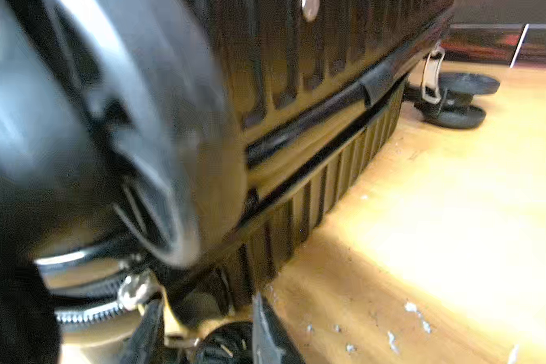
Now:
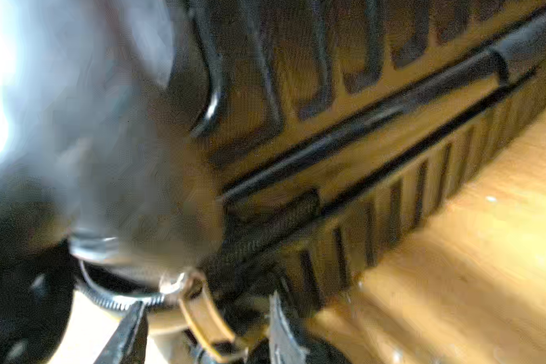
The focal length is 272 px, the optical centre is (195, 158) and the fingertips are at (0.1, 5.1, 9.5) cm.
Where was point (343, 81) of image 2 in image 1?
[272, 99]
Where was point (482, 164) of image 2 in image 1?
[359, 171]
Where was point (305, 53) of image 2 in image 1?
[249, 74]
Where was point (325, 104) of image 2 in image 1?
[261, 116]
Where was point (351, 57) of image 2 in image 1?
[277, 81]
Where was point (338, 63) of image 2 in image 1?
[269, 84]
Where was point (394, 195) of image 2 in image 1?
[306, 195]
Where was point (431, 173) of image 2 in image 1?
[329, 178]
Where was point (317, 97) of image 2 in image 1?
[255, 110]
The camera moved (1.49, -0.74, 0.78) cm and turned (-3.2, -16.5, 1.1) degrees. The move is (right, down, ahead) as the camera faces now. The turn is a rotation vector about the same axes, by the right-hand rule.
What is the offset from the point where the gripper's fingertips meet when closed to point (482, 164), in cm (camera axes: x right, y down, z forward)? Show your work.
In image 1: (359, 171)
Lens distortion: small, but non-square pixels can throw off triangulation
Estimated depth ≈ 17.7 cm
Right of the camera ≈ 18.8 cm
Down from the camera ≈ 0.3 cm
Offset = (right, down, depth) - fingertips = (18.8, 0.3, 17.7) - (0.1, 5.1, 9.5) = (18.7, -4.8, 8.2) cm
Would the fingertips close on that exact spot? no
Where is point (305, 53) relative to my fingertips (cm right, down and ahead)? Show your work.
In image 1: (249, 74)
Lens distortion: small
With the camera's turn undone = (249, 74) rotated by (3.2, 16.5, -1.1) degrees = (338, 45)
Parallax in x = 338 - 305 = 33 px
Pixels from centre = 338 - 195 = 143 px
Depth = (focal length · move right - pixels from centre · move ahead) / parallax = (272 · 1.49 - 143 · 0.78) / 33 = (405.28 - 111.54) / 33 = 293.74 / 33 = 8.9 cm
Right of the camera ≈ 3.6 cm
Down from the camera ≈ -3.2 cm
Offset = (right, down, depth) - fingertips = (3.6, -3.2, 8.9) - (0.1, 5.1, 9.5) = (3.5, -8.3, -0.6) cm
Would the fingertips close on that exact spot? no
